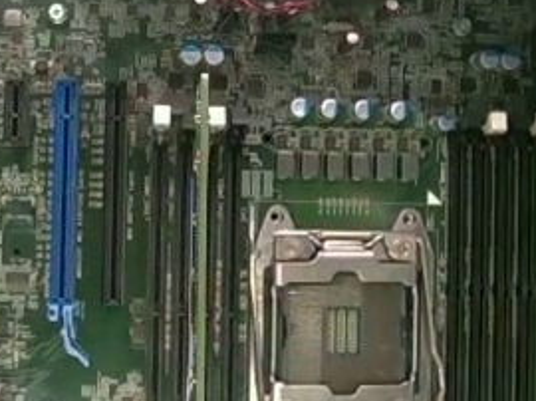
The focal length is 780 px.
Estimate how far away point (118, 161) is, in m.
0.32
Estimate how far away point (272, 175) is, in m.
0.33
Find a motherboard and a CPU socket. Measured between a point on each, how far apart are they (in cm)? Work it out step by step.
Motherboard: pixel (114, 227), depth ≈ 32.1 cm
CPU socket: pixel (344, 346), depth ≈ 32.3 cm
Difference in the image plane ≈ 10.7 cm
Depth difference = 32.3 - 32.1 = 0.2 cm
Straight-line distance = sqrt(difference in the image plane^2 + depth difference^2) = sqrt(10.7^2 + 0.2^2) = 10.7 cm
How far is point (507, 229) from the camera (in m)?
0.33
